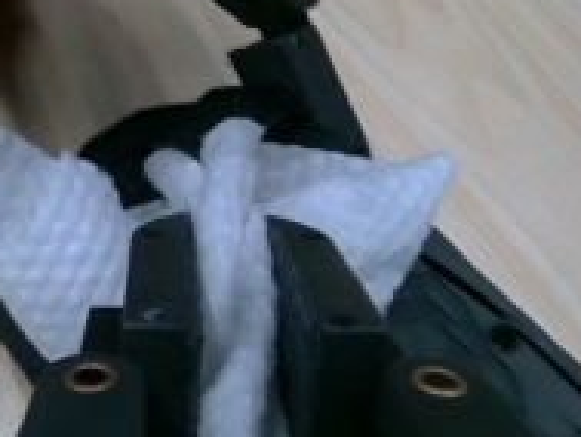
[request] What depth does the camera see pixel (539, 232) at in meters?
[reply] 0.181 m
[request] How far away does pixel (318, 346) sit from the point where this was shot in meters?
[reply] 0.068 m
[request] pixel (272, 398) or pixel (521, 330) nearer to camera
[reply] pixel (272, 398)
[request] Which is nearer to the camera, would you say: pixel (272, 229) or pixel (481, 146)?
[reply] pixel (272, 229)
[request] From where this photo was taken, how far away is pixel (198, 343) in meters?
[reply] 0.069 m
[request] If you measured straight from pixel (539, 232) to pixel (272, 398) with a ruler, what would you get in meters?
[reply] 0.120 m
